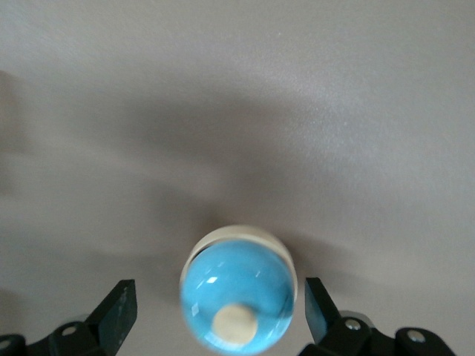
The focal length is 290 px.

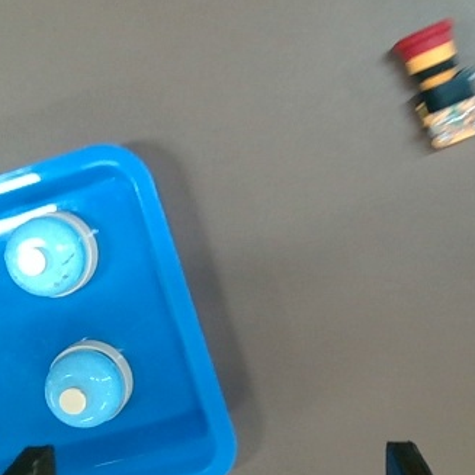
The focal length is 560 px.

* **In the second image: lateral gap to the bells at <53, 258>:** Left by 12.9 cm.
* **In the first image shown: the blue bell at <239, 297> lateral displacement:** Right by 1.0 cm.
